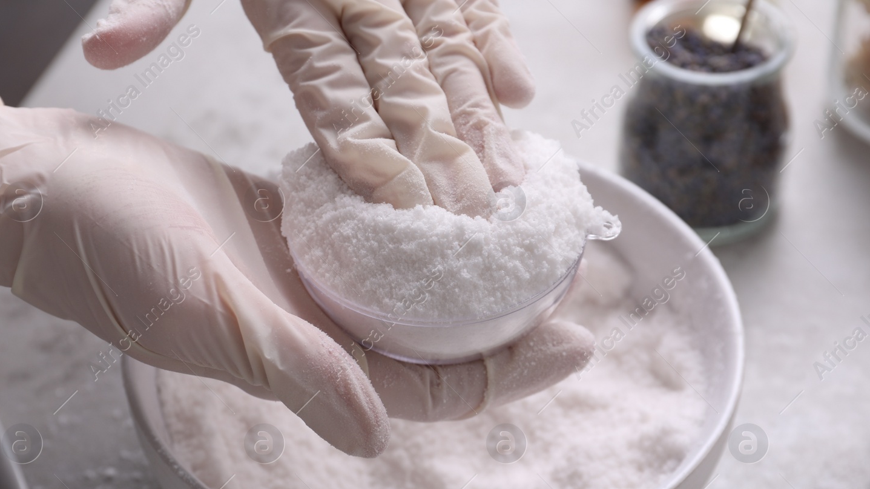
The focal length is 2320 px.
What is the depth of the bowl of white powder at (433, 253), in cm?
67.4
